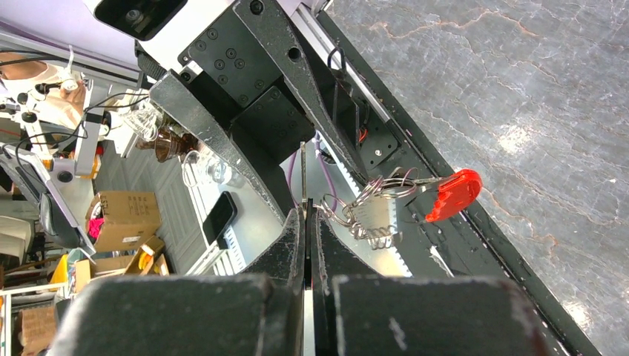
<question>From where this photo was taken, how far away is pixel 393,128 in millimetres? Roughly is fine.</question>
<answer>526</answer>
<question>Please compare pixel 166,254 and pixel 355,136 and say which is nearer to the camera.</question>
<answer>pixel 355,136</answer>
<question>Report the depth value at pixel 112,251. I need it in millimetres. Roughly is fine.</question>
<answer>2883</answer>
